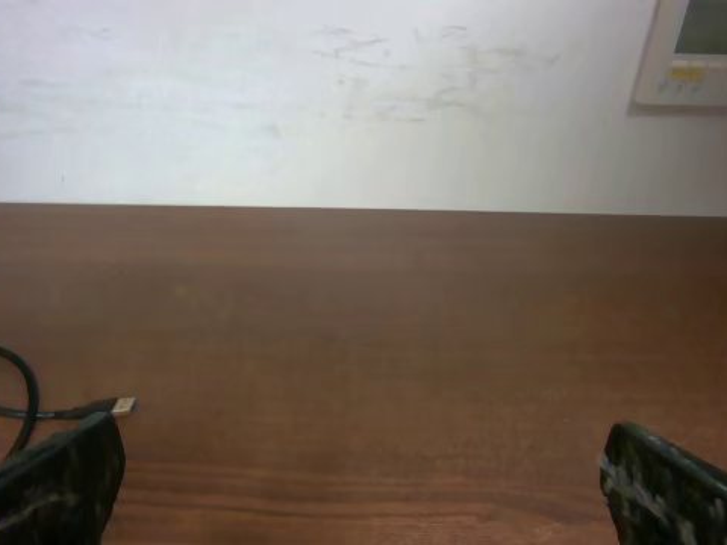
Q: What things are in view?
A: A brown wooden surface, a white wall, a black cable with a plug, two dark gripper fingers, and part of a white device with a dark screen.
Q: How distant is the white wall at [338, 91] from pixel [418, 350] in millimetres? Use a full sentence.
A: Going straight from pixel [418, 350] to the white wall at [338, 91] covers 320 mm.
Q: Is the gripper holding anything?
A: No, it's empty.
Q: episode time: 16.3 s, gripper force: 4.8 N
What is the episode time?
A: The episode time is 16.3 s.
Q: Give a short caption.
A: A mostly empty brown wooden surface in front of a scuffed white wall, seen between two dark gripper fingers.
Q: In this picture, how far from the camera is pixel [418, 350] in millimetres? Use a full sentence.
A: Pixel [418, 350] has a depth from the camera of 383 mm.
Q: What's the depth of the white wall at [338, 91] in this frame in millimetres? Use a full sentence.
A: The white wall at [338, 91] is at a depth of 550 mm.
